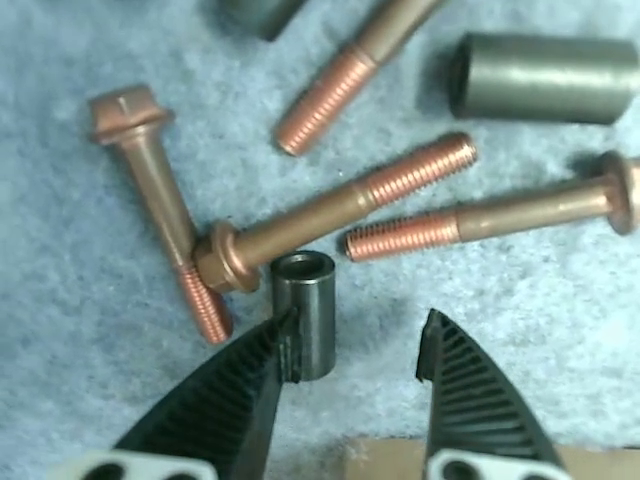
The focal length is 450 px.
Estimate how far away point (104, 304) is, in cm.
14.0
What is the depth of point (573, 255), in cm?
12.3
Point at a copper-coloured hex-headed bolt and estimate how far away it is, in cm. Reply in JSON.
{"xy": [130, 119], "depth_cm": 10.0}
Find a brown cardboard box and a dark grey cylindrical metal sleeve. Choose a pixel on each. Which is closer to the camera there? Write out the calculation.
Brown cardboard box: at (387, 459), depth ≈ 14.6 cm
Dark grey cylindrical metal sleeve: at (554, 79), depth ≈ 9.1 cm
Comparison: 9.1 < 14.6
Closer: dark grey cylindrical metal sleeve
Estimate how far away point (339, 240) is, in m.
0.125
